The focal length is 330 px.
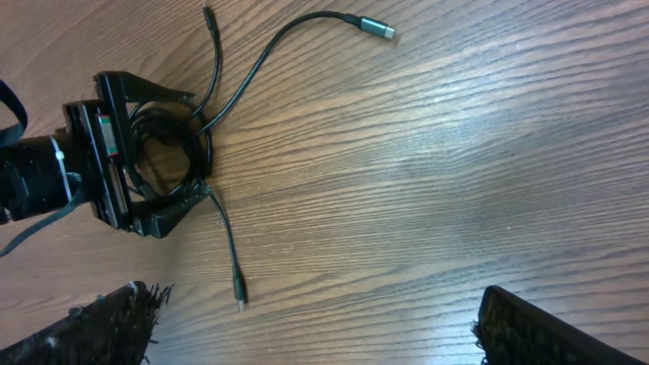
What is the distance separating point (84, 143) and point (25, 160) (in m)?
0.037

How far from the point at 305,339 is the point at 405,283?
0.128 m

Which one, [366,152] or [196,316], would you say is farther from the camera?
[196,316]

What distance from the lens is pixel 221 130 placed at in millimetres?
358

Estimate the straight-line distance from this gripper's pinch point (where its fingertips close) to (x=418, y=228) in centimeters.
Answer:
20.3

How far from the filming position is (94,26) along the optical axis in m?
0.430

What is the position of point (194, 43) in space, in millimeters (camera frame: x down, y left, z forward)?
(-152, 141, 361)

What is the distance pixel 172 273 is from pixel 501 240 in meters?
0.374

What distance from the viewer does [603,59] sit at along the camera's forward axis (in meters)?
0.217

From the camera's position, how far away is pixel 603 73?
217mm

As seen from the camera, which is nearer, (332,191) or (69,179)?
(69,179)

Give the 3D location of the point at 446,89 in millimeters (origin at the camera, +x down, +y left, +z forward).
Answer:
(-72, -99, 259)

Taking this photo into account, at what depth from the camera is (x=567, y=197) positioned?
0.766 feet

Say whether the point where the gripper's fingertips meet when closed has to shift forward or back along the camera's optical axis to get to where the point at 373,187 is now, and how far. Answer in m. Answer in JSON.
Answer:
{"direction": "forward", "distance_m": 0.198}

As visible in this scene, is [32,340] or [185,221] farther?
[185,221]

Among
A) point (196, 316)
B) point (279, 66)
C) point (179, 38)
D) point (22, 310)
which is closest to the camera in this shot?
point (279, 66)

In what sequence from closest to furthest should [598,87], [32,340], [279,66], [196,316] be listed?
[32,340] → [598,87] → [279,66] → [196,316]

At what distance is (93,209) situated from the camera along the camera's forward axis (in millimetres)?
295

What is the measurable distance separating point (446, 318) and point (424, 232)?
0.251 ft

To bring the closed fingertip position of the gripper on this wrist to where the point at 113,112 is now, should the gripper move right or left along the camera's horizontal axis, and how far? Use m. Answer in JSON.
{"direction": "left", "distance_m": 0.158}

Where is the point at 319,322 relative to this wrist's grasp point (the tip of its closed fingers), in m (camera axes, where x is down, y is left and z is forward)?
(0.109, 0.002, 0.238)

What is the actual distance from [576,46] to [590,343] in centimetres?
23.5

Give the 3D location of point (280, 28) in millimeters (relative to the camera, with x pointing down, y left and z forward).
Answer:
(-146, 40, 315)

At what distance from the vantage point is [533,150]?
0.784 ft

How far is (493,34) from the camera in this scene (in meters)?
0.242

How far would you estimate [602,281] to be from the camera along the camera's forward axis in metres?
0.230

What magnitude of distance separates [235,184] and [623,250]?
1.088 ft
